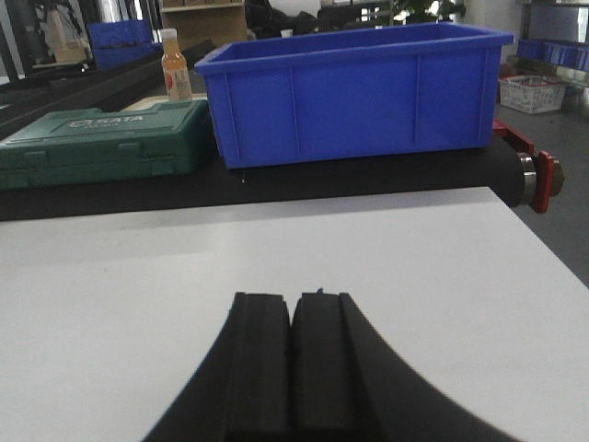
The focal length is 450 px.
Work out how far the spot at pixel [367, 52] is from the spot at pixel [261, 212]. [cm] Roughly 28.2 cm.
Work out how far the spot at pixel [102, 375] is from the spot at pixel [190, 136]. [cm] Roughly 44.9 cm.
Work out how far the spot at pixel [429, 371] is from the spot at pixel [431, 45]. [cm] Roughly 47.0 cm.
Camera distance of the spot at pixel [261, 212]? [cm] About 69.5 cm.
